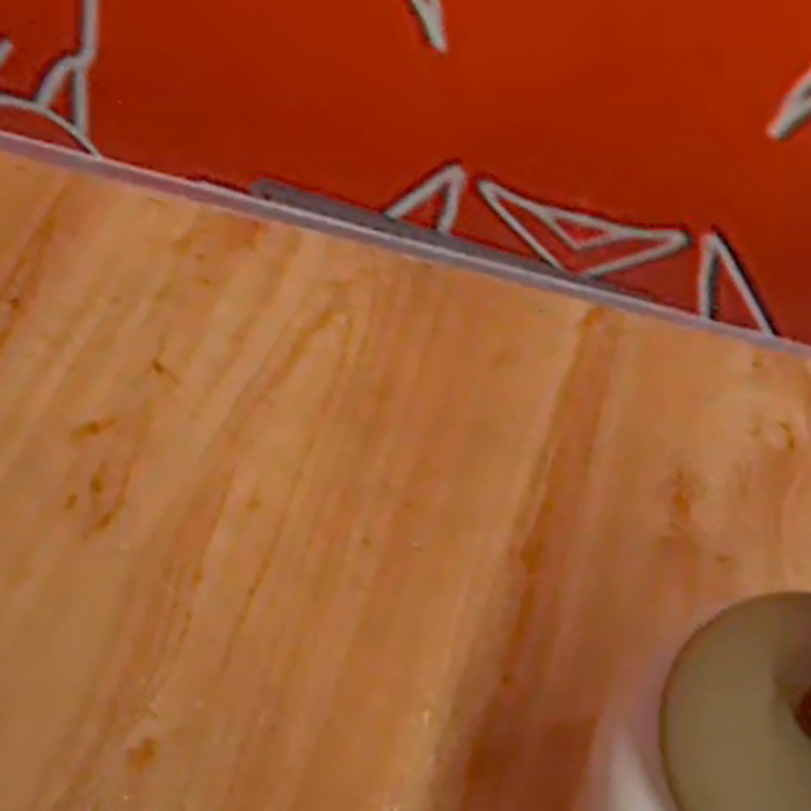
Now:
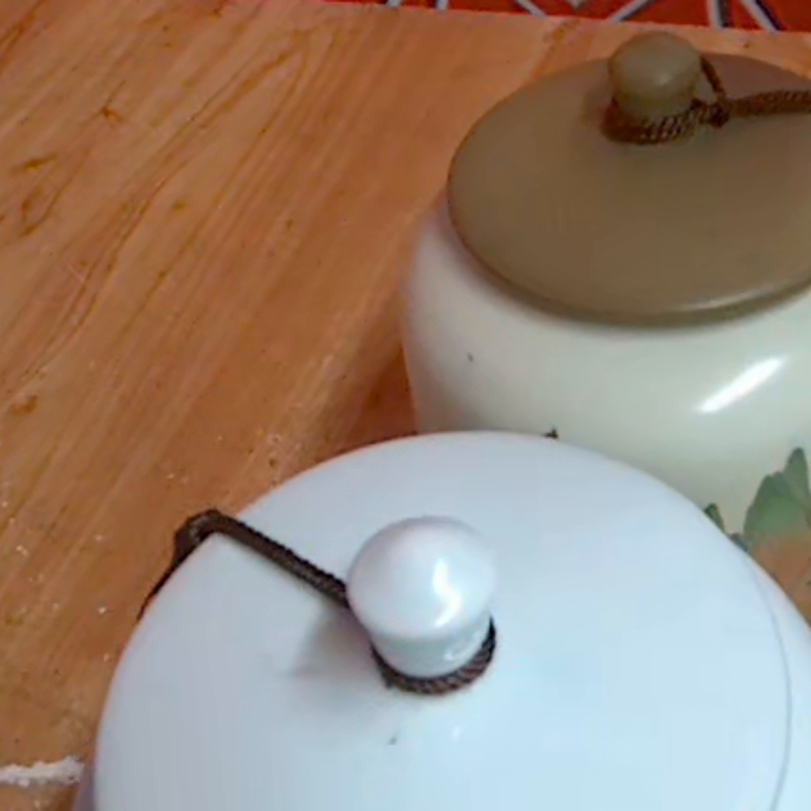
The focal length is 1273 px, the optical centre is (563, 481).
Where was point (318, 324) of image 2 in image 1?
[411, 670]
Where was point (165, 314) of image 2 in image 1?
[263, 646]
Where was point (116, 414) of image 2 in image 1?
[236, 770]
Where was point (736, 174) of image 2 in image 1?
out of view
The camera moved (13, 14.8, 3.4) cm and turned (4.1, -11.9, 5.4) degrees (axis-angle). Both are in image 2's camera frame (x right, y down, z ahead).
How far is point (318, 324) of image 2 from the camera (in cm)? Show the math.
In image 1: (411, 670)
Lens distortion: small, but non-square pixels can throw off triangulation
Depth ≈ 42.6 cm
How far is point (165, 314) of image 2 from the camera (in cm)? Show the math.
In image 1: (263, 646)
Lens distortion: small, but non-square pixels can throw off triangulation
Depth ≈ 43.2 cm
